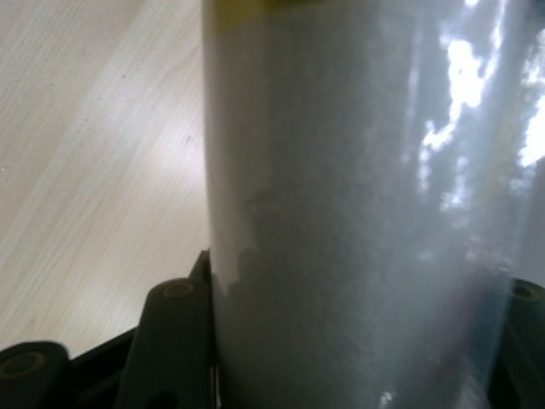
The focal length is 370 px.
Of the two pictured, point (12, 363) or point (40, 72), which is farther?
point (40, 72)

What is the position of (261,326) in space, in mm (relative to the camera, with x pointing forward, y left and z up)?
(64, 2, -21)

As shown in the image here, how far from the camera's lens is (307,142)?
0.179 feet

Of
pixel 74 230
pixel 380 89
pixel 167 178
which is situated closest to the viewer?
pixel 380 89

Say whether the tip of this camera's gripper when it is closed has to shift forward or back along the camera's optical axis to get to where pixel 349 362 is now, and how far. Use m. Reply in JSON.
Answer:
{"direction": "back", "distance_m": 0.051}

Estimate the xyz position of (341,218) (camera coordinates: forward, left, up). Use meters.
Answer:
(0.056, -0.011, -0.002)

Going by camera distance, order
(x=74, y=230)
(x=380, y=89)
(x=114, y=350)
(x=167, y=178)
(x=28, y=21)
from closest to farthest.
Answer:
(x=380, y=89)
(x=114, y=350)
(x=28, y=21)
(x=74, y=230)
(x=167, y=178)

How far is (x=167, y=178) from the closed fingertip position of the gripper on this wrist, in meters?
0.280

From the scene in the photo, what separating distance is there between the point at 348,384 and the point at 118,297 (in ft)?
1.234

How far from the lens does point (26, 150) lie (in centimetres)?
20.2

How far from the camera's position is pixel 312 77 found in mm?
52

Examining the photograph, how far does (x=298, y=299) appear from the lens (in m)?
0.061

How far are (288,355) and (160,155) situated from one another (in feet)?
0.973

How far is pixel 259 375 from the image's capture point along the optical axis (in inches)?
2.58

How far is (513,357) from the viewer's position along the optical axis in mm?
59

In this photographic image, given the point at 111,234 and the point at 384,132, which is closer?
the point at 384,132

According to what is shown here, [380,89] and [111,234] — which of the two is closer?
[380,89]

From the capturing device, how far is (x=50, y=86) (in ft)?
0.644

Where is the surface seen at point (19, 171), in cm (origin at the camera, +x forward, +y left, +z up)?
(20.4, 13.5, 1.8)

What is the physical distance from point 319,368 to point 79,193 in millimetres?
241

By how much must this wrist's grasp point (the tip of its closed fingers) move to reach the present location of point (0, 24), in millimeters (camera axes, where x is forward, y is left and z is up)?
(50, 129, 82)

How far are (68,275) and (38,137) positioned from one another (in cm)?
12.7

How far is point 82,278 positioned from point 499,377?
31.8cm

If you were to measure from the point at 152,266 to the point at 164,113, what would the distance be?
19.5 centimetres

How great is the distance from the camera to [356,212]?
5.5 centimetres

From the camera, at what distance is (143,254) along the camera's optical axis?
397 mm

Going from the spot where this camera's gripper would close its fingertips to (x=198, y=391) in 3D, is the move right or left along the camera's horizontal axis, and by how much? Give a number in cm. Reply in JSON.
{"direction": "left", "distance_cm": 2.6}
